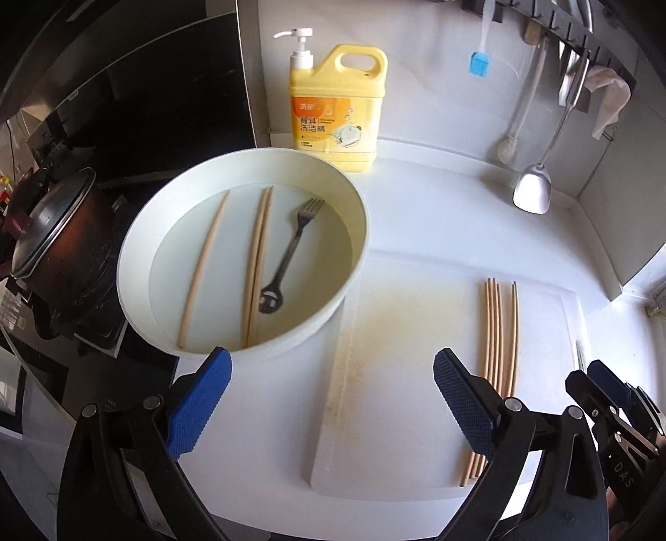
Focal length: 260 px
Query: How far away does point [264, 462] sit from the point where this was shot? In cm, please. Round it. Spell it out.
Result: Nineteen centimetres.
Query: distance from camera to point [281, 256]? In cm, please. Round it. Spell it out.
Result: Twenty-eight centimetres.
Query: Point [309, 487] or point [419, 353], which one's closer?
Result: Point [309, 487].
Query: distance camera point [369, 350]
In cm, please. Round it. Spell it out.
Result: Twenty-four centimetres.
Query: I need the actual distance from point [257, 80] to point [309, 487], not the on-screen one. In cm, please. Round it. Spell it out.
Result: Fifty-four centimetres.
